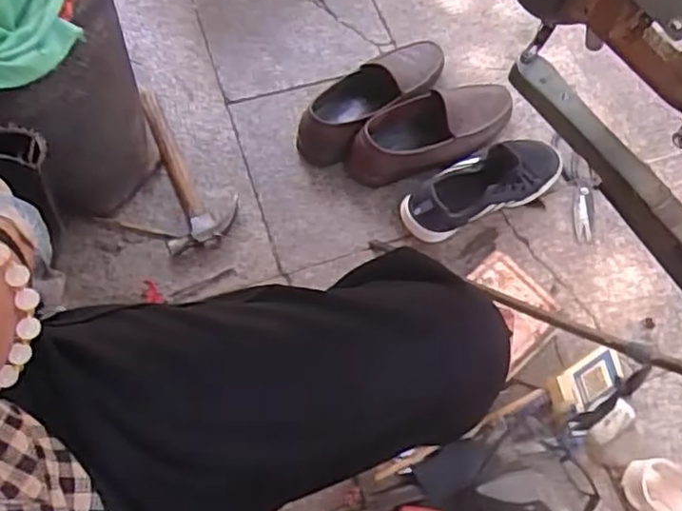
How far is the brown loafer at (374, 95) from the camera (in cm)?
103.8
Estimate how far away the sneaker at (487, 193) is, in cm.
94.4
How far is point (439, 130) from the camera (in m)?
0.971
